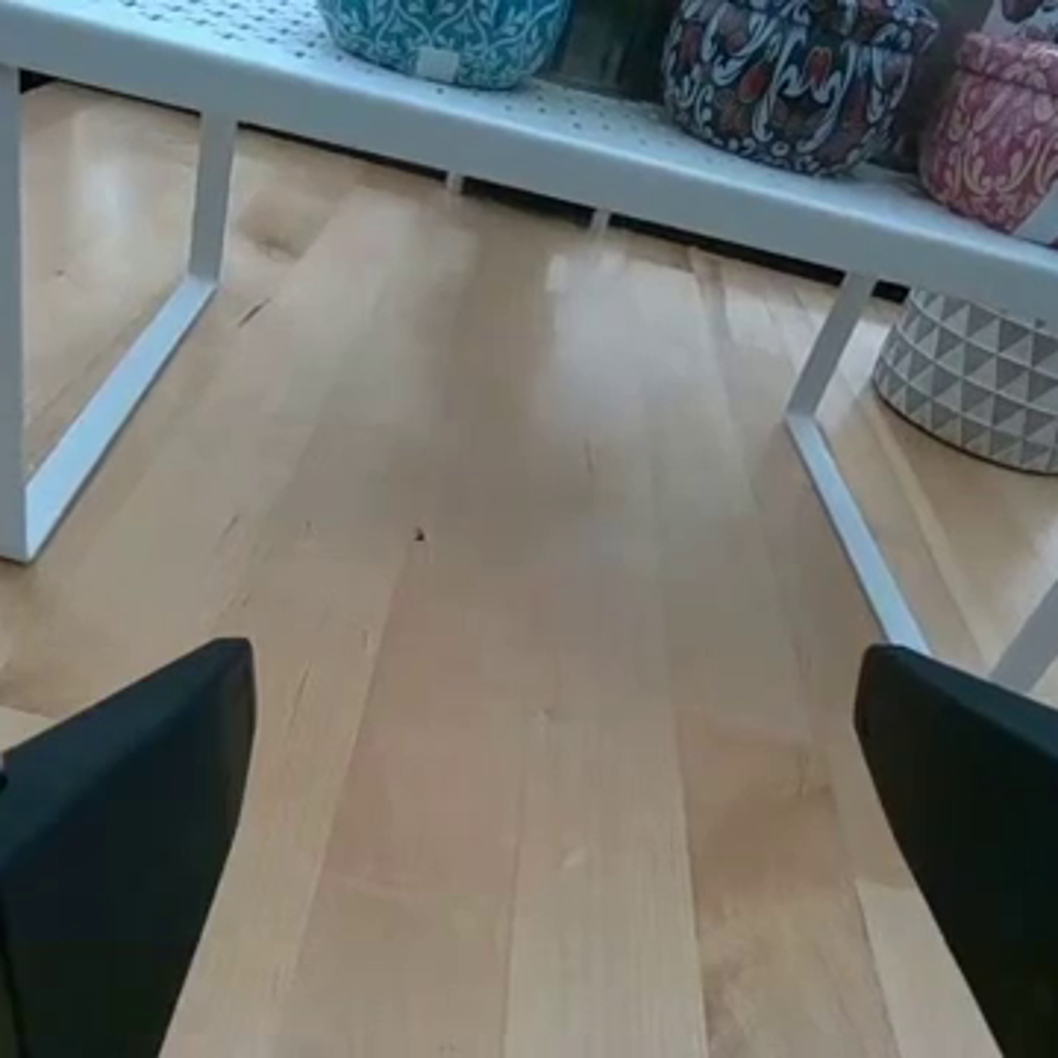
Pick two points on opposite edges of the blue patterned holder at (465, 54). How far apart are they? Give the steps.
Physical size ~ 5.1 cm
Edge pixels: (336, 44), (556, 44)
Apparent size = 556 - 336 = 220 px
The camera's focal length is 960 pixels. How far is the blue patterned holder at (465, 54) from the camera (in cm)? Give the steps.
Distance from the camera = focal length * physical size / apparent size = 960 * 5.1 / 220 = 22.3 cm
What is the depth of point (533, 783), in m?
0.262
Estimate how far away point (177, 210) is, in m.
0.527
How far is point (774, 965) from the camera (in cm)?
23.4
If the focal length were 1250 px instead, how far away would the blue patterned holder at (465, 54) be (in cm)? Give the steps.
Distance from the camera = focal length * physical size / apparent size = 1250 * 5.1 / 220 = 29.0 cm
